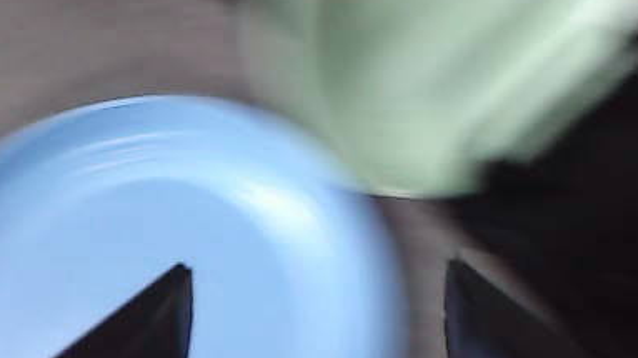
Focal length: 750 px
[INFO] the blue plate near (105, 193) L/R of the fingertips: left
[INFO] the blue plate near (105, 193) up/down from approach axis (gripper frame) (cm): 8 down
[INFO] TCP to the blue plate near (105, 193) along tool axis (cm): 19
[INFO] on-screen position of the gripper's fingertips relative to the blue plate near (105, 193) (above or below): below
